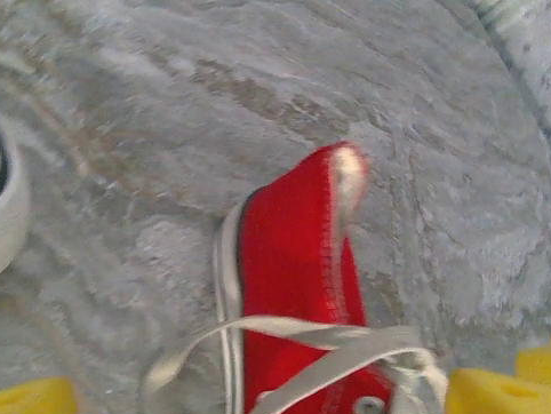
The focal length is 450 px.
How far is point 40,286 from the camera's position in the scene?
163mm

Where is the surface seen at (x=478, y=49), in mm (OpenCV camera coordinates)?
(249, -193, 572)

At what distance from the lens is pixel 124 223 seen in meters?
0.195

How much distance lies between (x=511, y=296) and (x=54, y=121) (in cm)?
34.3

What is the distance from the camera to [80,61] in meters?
0.221

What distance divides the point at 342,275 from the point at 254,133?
12.1cm

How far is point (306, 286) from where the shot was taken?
6.70 inches

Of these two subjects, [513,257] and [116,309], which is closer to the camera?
[116,309]

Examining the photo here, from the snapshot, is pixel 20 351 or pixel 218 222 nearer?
pixel 20 351

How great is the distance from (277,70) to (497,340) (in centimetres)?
24.4

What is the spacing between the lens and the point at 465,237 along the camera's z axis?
0.357 metres

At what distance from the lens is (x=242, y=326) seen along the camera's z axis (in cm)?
17.0

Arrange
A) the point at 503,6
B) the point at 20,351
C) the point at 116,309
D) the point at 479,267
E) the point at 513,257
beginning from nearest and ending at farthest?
1. the point at 20,351
2. the point at 116,309
3. the point at 479,267
4. the point at 513,257
5. the point at 503,6

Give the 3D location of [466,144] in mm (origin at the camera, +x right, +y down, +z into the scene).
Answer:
(179, -58, 432)

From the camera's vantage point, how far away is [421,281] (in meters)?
0.298

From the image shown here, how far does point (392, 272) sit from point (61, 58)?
223 millimetres

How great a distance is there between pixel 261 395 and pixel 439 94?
0.378 meters

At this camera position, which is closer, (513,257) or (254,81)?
(254,81)

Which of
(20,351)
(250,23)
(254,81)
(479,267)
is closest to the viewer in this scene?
(20,351)

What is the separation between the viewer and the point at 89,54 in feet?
0.743

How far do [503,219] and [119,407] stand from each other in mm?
364

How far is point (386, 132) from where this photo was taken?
359 mm

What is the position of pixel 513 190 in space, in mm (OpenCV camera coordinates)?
(231, -16, 448)
